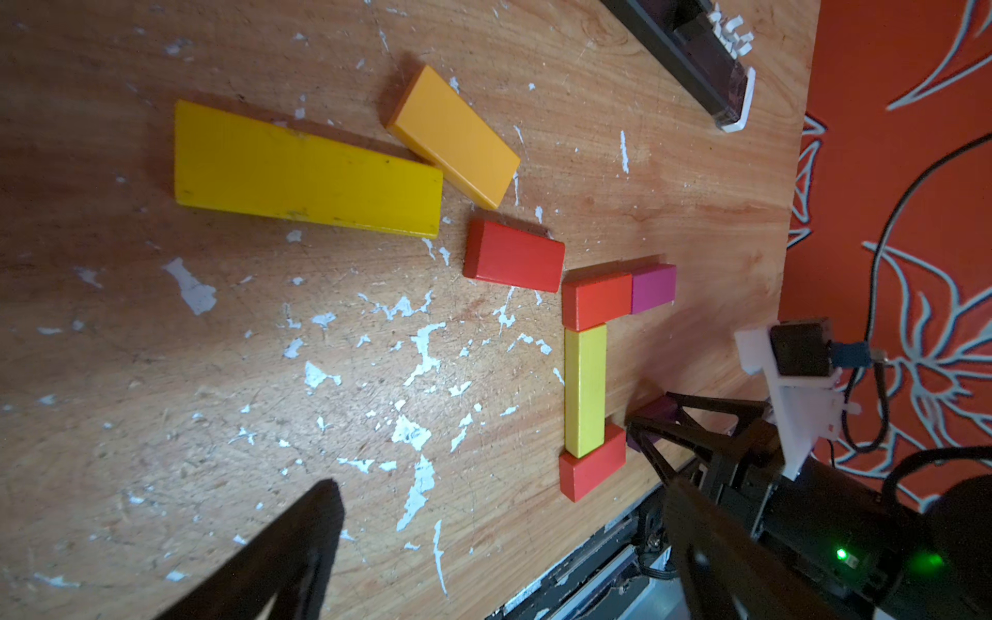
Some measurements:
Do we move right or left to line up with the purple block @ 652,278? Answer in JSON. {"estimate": "right"}
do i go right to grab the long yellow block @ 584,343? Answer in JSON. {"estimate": true}
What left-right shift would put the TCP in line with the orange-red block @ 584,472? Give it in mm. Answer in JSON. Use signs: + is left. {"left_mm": -60}
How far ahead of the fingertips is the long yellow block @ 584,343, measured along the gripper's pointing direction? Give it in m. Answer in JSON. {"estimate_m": 0.134}
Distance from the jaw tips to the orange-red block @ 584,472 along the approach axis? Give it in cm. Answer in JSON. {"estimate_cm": 11.0}
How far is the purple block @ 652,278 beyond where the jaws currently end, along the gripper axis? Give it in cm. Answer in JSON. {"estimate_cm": 18.4}
